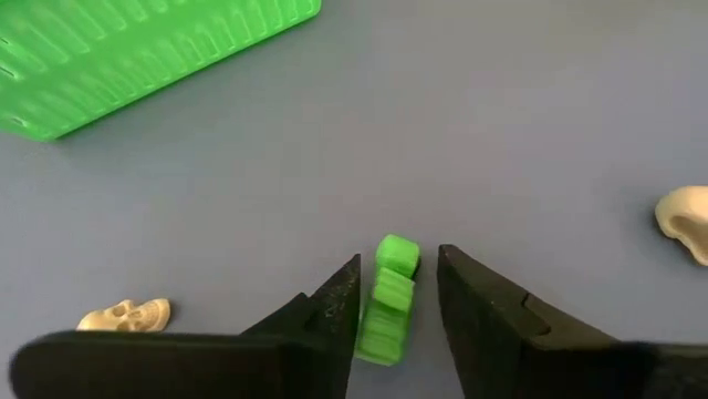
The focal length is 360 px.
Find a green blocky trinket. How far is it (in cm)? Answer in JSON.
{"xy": [387, 299], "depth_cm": 9.3}
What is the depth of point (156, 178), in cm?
12.1
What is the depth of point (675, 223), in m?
0.095
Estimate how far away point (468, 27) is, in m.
0.128
